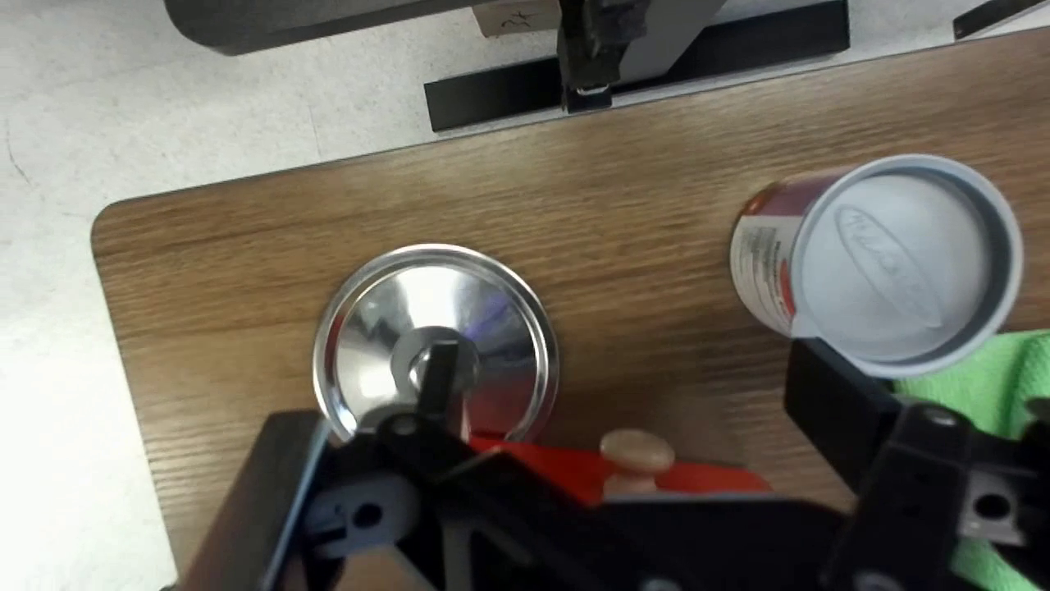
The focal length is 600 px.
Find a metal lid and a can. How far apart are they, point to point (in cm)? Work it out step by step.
Metal lid: at (431, 294), depth ~ 24.7 cm
Can: at (876, 255), depth ~ 17.4 cm
Gap in the image plane ~ 14.1 cm
Depth gap = 24.7 - 17.4 = 7.3 cm
Distance = sqrt(gap in the image plane**2 + depth gap**2) = sqrt(14.1**2 + 7.3**2) = 15.9 cm
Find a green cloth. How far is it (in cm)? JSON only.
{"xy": [986, 387], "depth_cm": 21.1}
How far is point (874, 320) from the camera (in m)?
0.176
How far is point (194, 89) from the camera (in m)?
1.020
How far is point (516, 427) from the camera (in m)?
0.251
